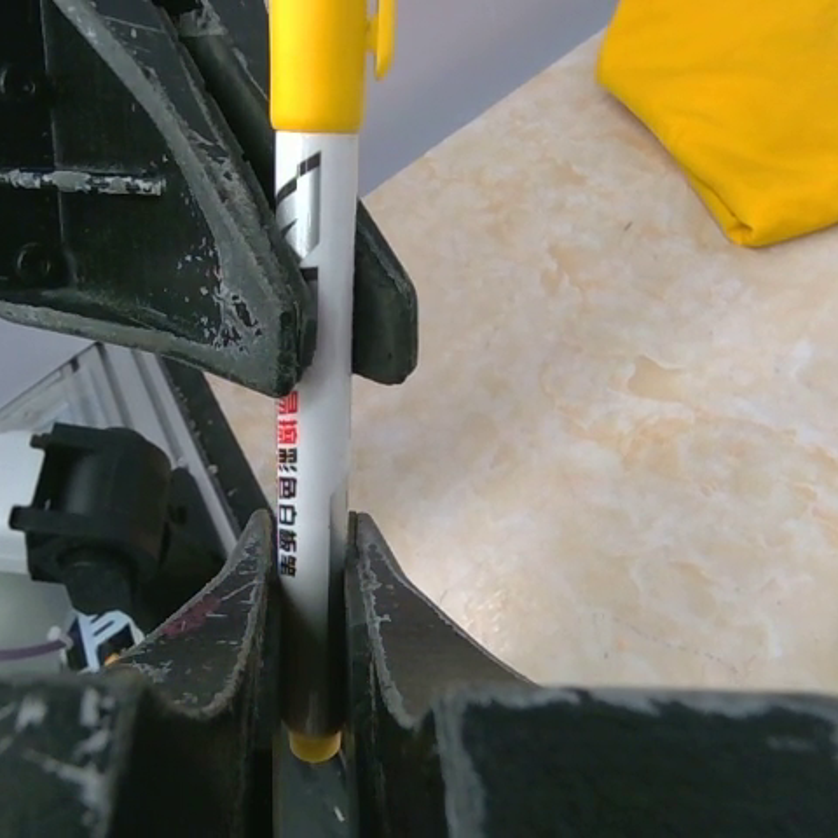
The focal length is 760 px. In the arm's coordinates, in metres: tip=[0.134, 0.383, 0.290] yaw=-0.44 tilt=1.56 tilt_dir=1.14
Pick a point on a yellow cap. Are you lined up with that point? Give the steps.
Yellow cap: at (308, 100)
Going straight down, the gripper lands at: (322, 528)
Offset right in the image: about 0.032 m
Offset up in the image: about 0.006 m
Image right, in the arm's axes = (cos(yaw), sin(yaw)) = (cos(-0.44), sin(-0.44)) = (0.905, -0.426)
Image up, in the arm's axes = (-sin(yaw), cos(yaw)) = (0.426, 0.905)
Move = offset right * image right + offset up * image up = 0.032 * (0.905, -0.426) + 0.006 * (0.426, 0.905) = (0.032, -0.008) m
Target = tip + move = (0.134, 0.383) + (0.032, -0.008) = (0.166, 0.375) m
Distance to move = sqrt(0.032^2 + (-0.008)^2) = 0.033 m
Lined up (within 0.02 m)? 0.033 >= 0.02, so no
